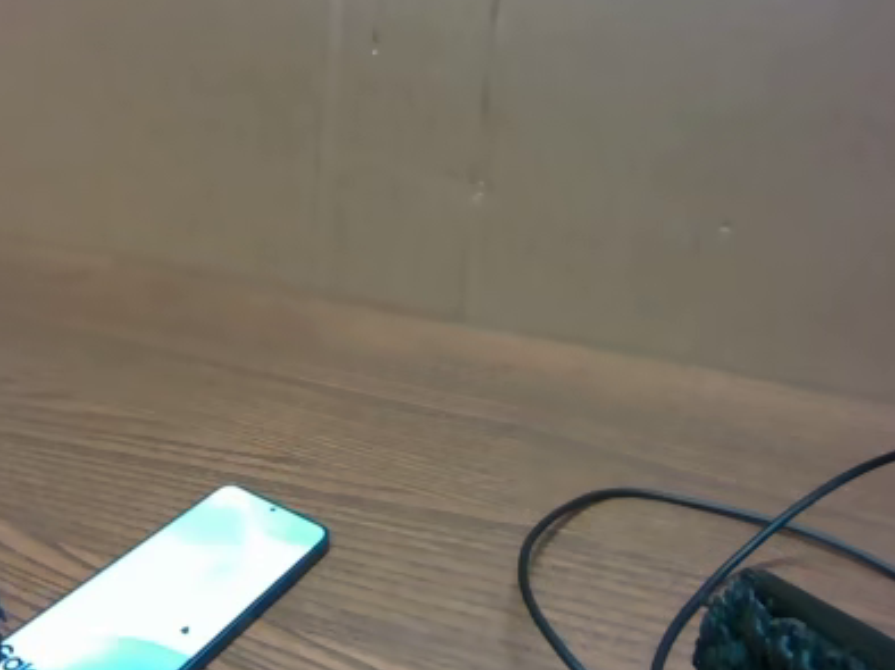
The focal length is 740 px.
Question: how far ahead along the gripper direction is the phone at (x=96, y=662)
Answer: roughly 5.8 in

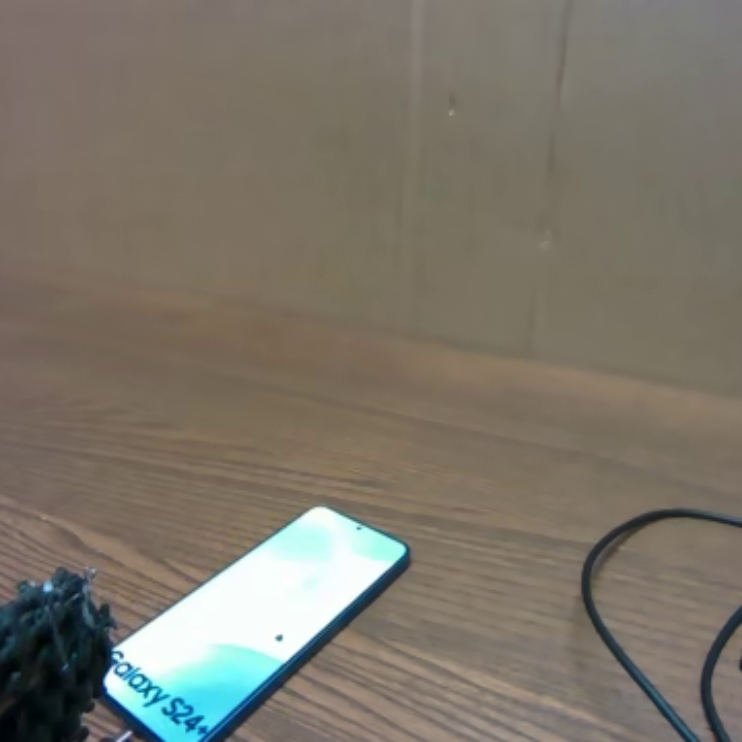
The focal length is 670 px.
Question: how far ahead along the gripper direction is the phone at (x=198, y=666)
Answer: roughly 5.8 in

